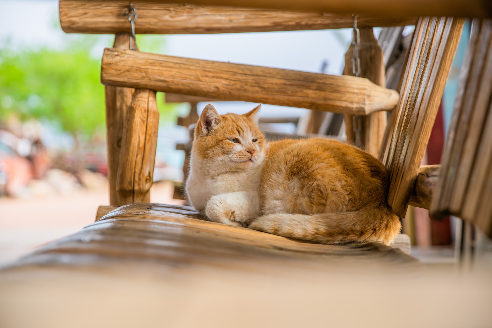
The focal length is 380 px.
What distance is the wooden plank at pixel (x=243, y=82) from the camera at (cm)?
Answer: 78.7
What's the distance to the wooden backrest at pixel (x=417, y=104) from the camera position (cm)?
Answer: 62.1
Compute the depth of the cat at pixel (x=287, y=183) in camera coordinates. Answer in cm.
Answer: 67.4
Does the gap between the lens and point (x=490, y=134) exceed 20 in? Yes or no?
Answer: no
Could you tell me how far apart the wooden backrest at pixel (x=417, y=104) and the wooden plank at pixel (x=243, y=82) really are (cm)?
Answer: 33.6
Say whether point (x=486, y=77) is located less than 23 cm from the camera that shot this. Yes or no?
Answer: no
